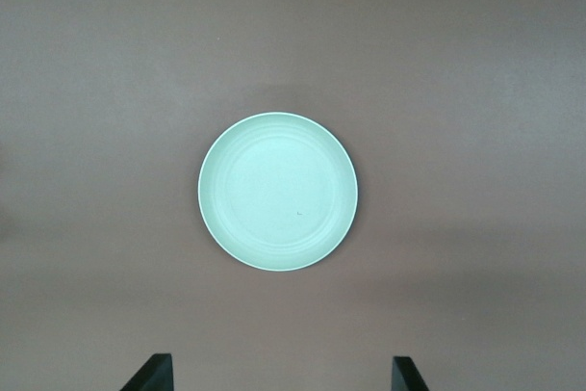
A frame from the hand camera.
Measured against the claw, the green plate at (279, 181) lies left.
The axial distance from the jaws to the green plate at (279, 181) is 0.39 m.
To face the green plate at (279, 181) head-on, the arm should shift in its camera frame up.
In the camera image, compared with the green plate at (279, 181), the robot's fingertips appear lower.
